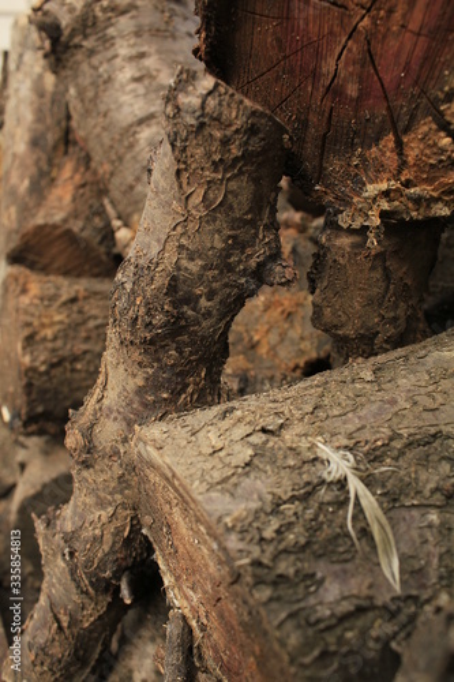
1. Which object, the vertical log near (372, 287) or the crack in wood near (389, 111), has more distance to the camera?
The vertical log
2. Would you mind estimating how wide the vertical log near (372, 287) is (millimetres)? Roughly is fine.
81 millimetres
3. What's the physical length of the crack in wood near (389, 111) (millimetres)? Roughly is fine.
70 millimetres
4. I'm curious how wide the crack in wood near (389, 111) is. I need it in millimetres. Roughly is fine.
3 millimetres
5. Between the vertical log near (372, 287) and the crack in wood near (389, 111), what's the distance (millimetres)? Roughly is fine.
116 millimetres
